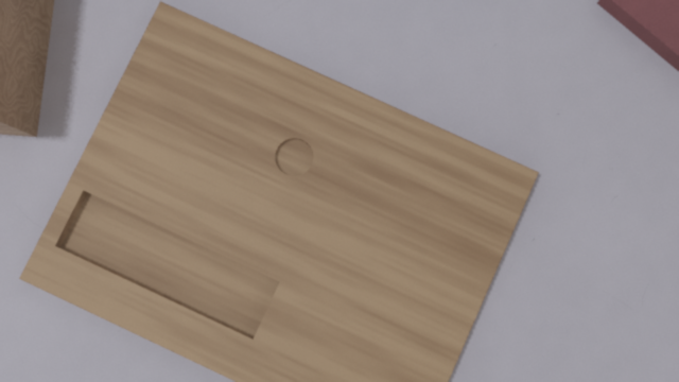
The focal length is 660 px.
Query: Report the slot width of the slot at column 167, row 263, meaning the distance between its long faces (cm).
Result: 3.0cm
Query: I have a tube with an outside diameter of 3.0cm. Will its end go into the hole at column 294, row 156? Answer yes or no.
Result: No
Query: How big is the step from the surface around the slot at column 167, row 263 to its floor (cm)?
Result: 0.7cm
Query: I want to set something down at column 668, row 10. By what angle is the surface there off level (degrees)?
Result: 0 degrees
